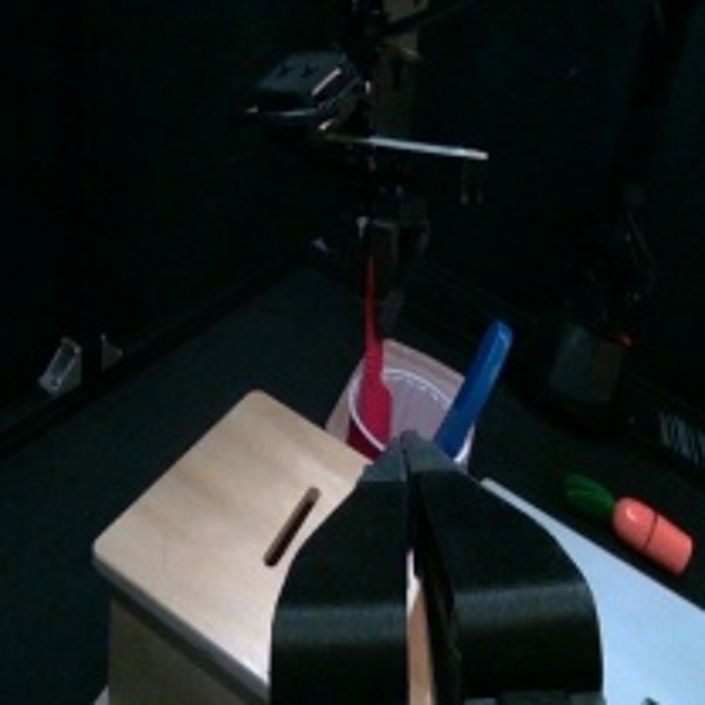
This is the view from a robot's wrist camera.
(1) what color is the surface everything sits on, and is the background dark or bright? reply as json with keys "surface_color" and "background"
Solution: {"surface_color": "black", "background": "dark"}
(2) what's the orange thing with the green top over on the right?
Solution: a toy carrot
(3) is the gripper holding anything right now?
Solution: no, it looks empty
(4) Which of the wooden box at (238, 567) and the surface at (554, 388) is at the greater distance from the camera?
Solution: surface at (554, 388)
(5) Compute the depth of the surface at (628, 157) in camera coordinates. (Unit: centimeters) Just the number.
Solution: 68.2
